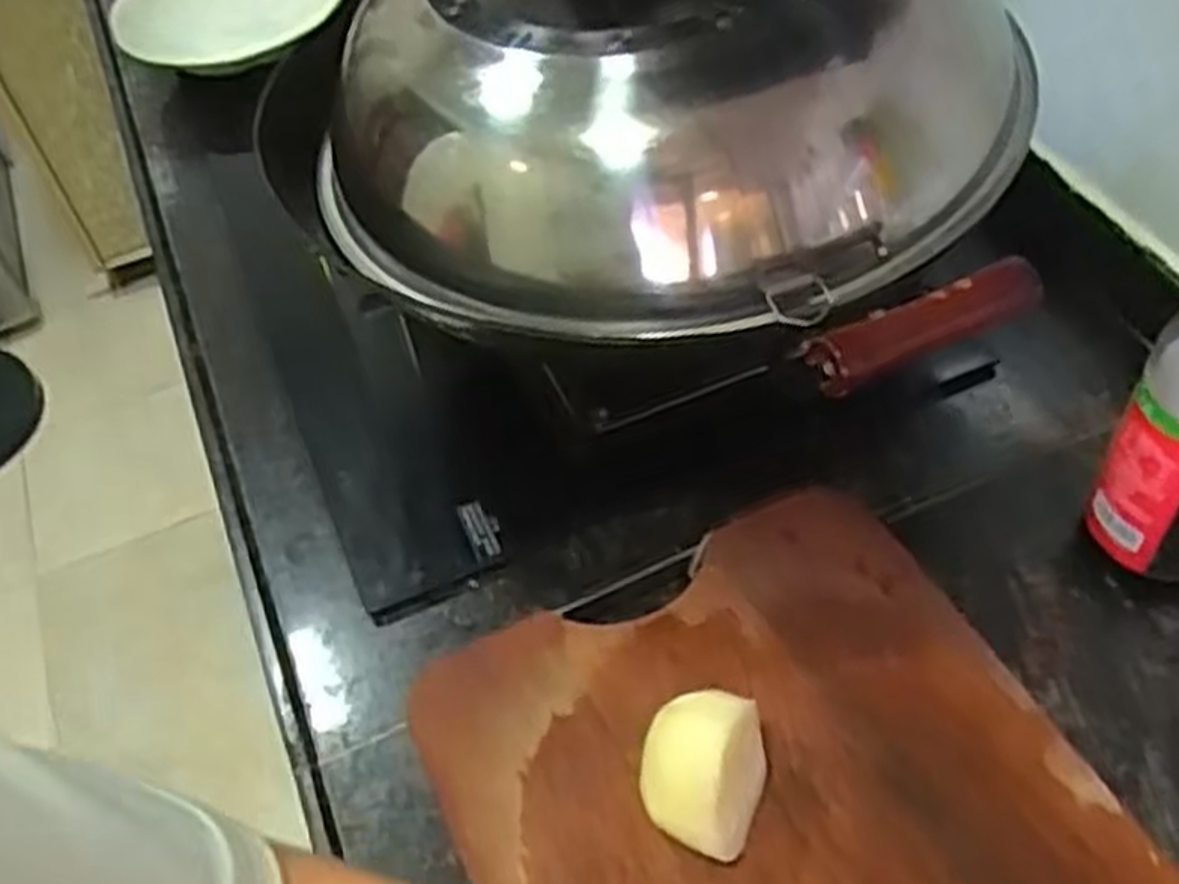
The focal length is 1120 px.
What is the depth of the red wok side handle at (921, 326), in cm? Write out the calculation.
Edges: (815, 372), (1035, 268)
Real size ≈ 10.2 cm
Apparent size = √((1035 - 815)² + (372 - 268)²) = 243 px
Depth = focal length · real size / apparent size = 1120 · 10.2 / 243 = 47.0 cm
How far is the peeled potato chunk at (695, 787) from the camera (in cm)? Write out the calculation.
Edges: (707, 689), (708, 858)
Real size ≈ 7.6 cm
Apparent size = √((708 - 707)² + (858 - 689)²) = 169 px
Depth = focal length · real size / apparent size = 1120 · 7.6 / 169 = 50.4 cm
